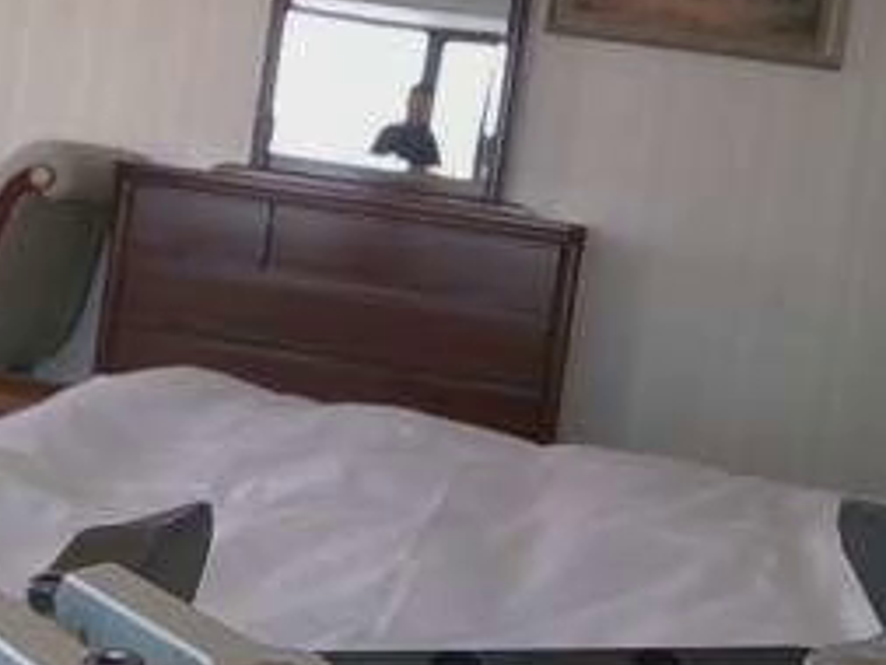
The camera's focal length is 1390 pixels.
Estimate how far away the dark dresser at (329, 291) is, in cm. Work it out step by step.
True size ≈ 112.7 cm
Opposite edges: (111, 256), (570, 330)
Size in pixels = √((570 − 111)² + (330 − 256)²) = 465 px
Depth = focal length × true size / size in pixels = 1390 × 112.7 / 465 = 336.9 cm
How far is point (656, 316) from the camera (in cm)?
370.4
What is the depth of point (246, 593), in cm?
100.1
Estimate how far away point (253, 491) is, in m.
1.312
